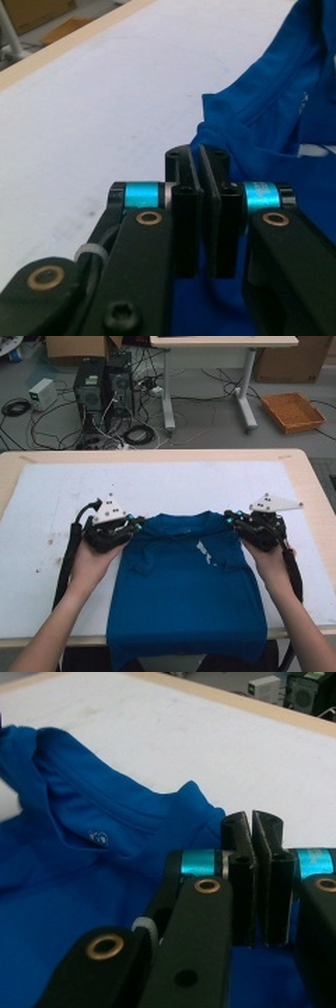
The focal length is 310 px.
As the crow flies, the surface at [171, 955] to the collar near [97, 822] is 14 centimetres.
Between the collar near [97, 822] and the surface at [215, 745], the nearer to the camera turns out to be the collar near [97, 822].
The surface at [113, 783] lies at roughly 18 centimetres from the camera.
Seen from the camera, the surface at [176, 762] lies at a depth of 34 centimetres.
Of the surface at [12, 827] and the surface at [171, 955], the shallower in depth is the surface at [171, 955].
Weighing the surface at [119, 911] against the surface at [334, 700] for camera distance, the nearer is the surface at [119, 911].
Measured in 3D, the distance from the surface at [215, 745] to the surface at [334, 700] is 147 centimetres.
